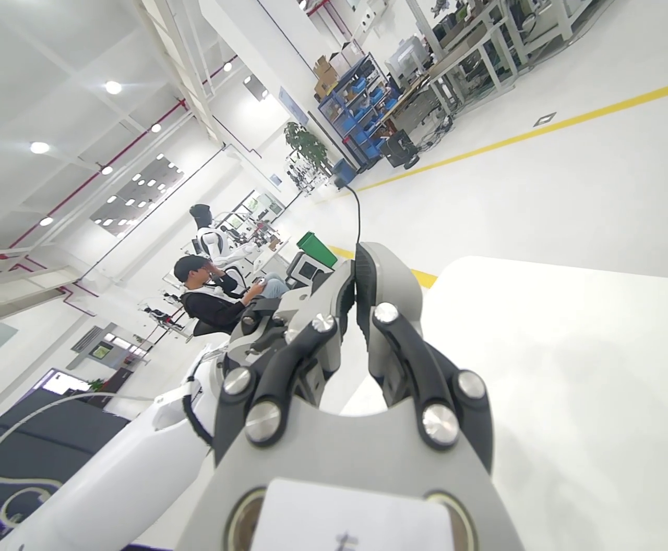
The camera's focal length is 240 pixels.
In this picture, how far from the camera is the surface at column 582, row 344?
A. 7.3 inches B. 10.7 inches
B
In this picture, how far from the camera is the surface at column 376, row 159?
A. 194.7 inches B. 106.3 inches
A
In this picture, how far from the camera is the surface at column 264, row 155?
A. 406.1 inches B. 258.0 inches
B
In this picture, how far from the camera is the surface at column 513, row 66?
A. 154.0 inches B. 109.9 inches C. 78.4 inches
B
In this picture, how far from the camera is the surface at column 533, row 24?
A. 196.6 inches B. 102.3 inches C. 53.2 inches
B
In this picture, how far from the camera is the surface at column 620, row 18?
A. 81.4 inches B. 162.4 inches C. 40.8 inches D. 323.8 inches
A
